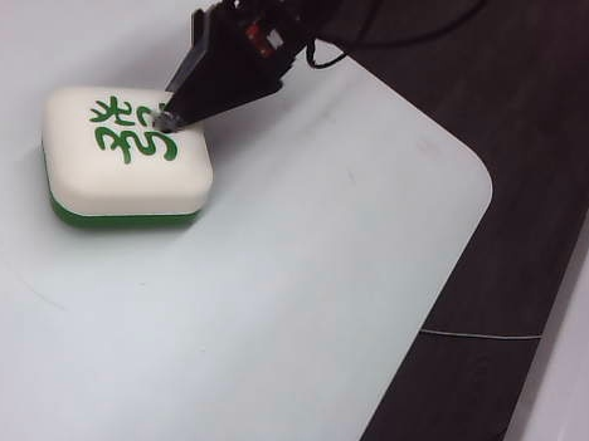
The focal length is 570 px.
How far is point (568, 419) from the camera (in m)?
0.338
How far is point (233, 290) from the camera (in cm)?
40.2
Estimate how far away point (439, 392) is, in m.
1.261
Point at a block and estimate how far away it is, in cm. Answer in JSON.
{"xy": [113, 167], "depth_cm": 35.5}
